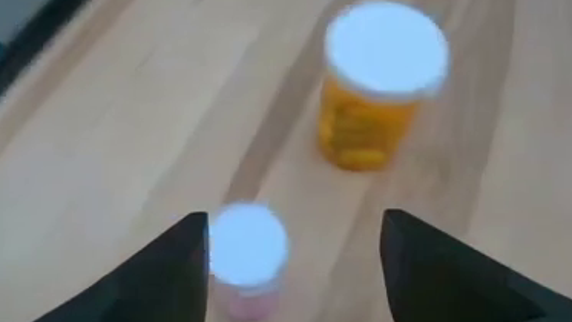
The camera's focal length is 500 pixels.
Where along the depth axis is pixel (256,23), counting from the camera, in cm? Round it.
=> Around 27 cm
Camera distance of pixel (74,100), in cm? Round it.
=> Around 24 cm
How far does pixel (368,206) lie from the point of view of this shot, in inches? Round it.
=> Around 9 in
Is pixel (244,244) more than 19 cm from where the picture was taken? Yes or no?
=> No
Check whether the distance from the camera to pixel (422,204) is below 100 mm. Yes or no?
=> No
